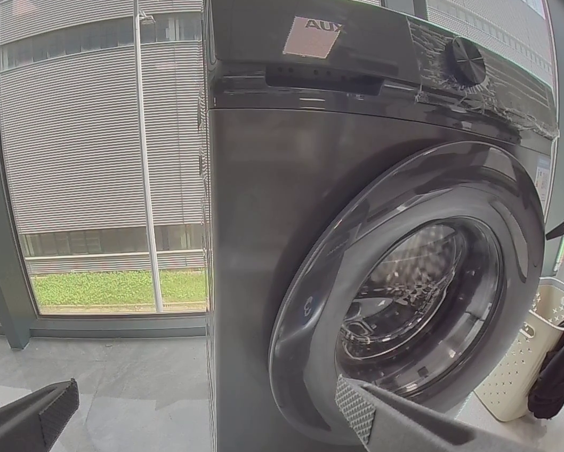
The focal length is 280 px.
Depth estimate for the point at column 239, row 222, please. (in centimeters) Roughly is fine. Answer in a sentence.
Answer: The point at column 239, row 222 has a depth from the camera of 27 centimeters.
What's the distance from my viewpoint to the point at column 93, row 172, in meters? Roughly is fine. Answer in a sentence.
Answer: The point at column 93, row 172 appears at a camera distance of 0.76 meters.
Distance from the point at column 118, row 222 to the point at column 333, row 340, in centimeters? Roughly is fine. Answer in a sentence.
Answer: A string stretched from the point at column 333, row 340 to the point at column 118, row 222 would measure 82 centimeters.
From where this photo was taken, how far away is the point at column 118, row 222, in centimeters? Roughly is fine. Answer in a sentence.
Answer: In camera coordinates, the point at column 118, row 222 has a depth of 84 centimeters.
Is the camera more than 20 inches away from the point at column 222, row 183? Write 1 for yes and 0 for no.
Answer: 0
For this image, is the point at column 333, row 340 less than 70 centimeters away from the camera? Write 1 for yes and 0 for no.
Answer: 1
